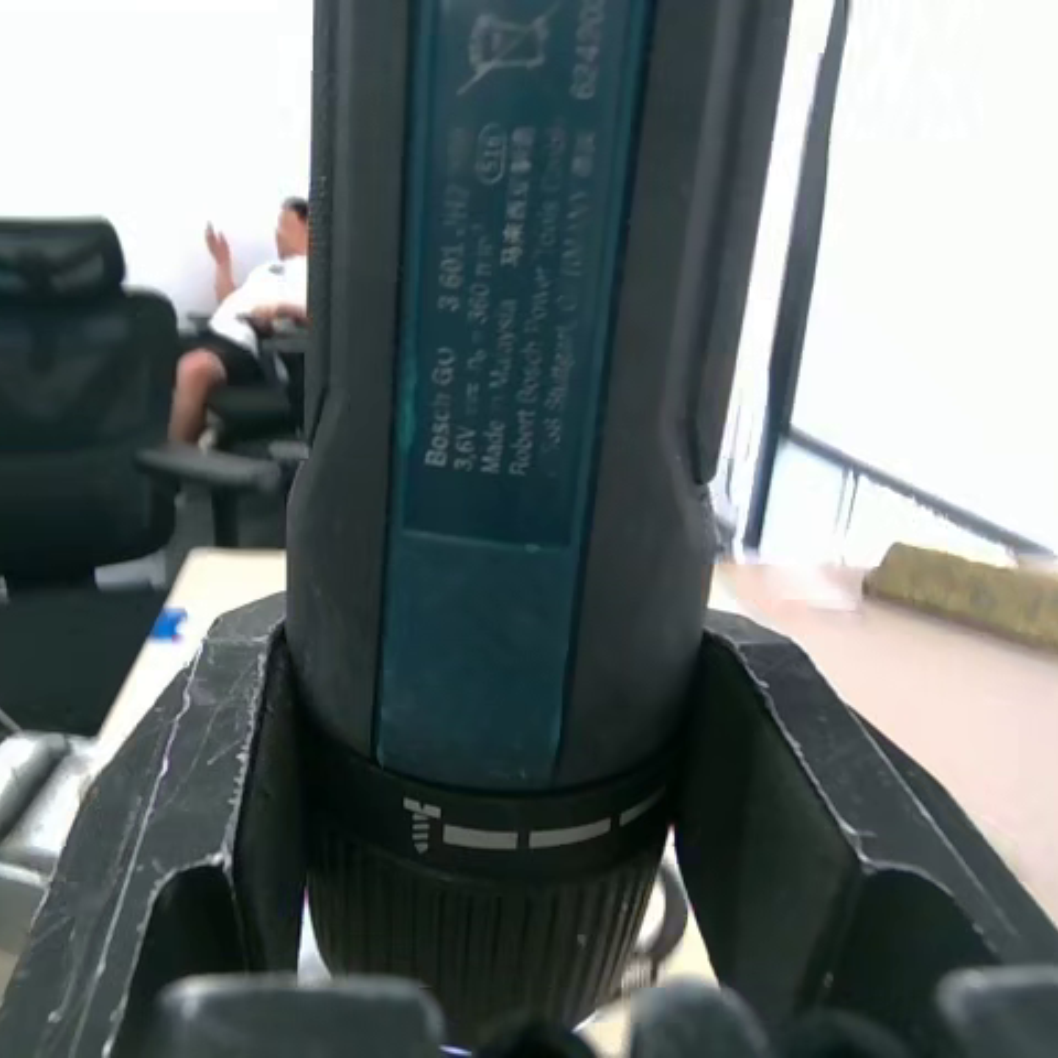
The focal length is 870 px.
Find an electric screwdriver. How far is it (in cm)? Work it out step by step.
Location: (499, 523)
Edge pixels: (292, 502), (710, 524)
Size in the image = √((710 − 292)² + (524 − 502)²) = 419 px
True size ≈ 3.3 cm
Distance = focal length × true size / size in the image = 870 × 3.3 / 419 = 6.9 cm
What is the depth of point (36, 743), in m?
0.26
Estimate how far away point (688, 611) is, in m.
0.07
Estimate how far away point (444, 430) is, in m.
0.06
